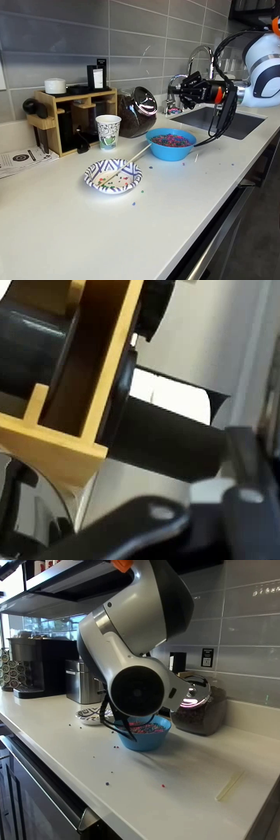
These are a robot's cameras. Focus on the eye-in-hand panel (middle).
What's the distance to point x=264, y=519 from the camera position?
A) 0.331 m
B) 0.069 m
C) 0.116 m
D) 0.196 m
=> C)
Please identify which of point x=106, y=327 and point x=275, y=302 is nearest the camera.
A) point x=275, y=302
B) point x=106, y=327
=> B)
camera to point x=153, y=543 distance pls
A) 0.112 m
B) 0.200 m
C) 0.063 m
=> A)
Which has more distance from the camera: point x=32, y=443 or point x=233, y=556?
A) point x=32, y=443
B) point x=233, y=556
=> A)
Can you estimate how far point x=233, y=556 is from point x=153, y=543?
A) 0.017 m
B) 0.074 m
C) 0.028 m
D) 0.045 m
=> A)
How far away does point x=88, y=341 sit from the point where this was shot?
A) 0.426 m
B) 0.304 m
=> A)
